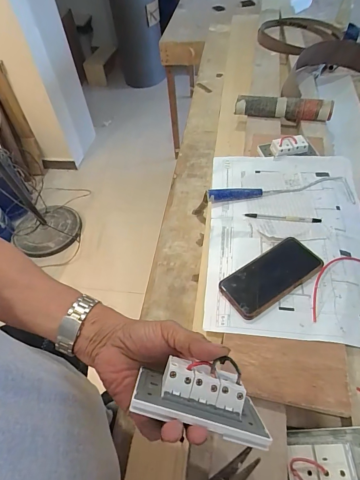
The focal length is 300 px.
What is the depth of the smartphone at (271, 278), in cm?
49.6
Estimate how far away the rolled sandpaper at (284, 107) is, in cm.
84.7
